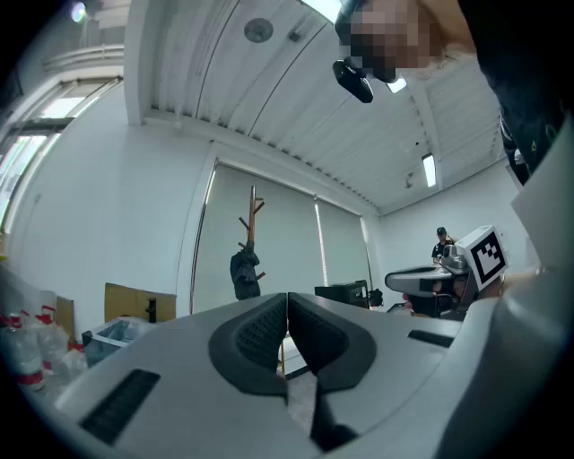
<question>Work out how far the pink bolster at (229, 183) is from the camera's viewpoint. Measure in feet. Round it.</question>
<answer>Pink bolster not found</answer>
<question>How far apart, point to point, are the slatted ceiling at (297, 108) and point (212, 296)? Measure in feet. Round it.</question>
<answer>Roughly 8 feet</answer>
